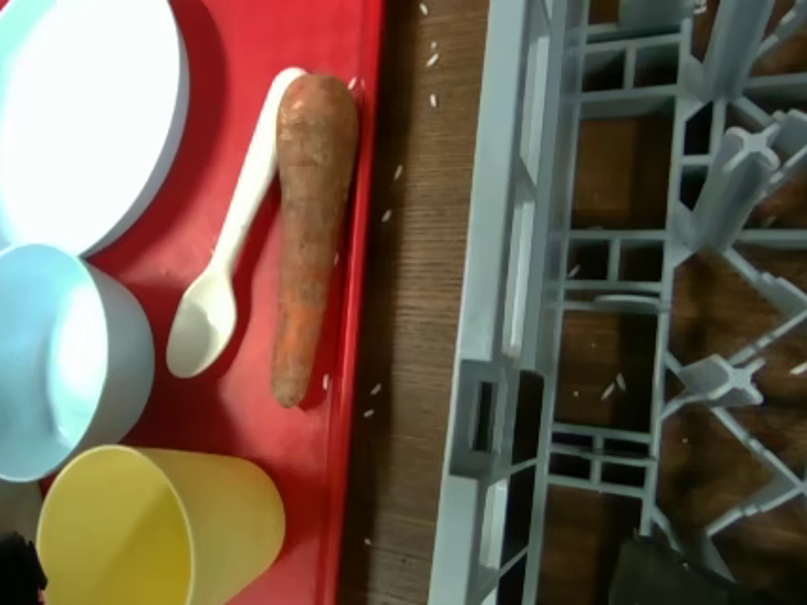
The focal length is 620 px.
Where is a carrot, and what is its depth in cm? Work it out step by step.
Location: (318, 112)
Endpoints: (312, 364), (319, 77)
Size in pixels = √((319 - 312)² + (364 - 77)²) = 287 px
Actual size ≈ 12.3 cm
Distance from the camera = focal length · actual size / size in pixels = 620 · 12.3 / 287 = 26.6 cm
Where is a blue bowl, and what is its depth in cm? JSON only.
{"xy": [53, 333], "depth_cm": 35.2}
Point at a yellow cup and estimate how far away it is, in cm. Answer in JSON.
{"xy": [163, 520], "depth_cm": 27.8}
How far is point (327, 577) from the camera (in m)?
0.257
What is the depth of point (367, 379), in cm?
27.3
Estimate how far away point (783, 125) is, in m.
0.188
